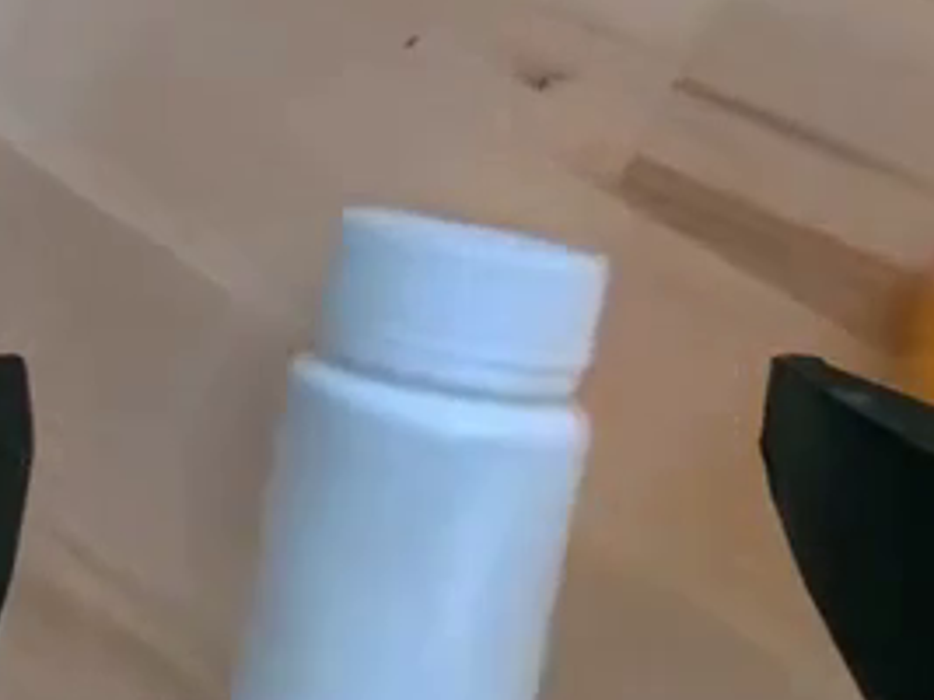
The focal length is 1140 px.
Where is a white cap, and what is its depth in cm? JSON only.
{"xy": [463, 302], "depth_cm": 13.4}
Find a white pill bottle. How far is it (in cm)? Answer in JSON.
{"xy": [432, 428], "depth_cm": 13.3}
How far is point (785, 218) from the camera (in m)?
0.154
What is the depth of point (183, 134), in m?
0.186
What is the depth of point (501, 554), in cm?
13.2
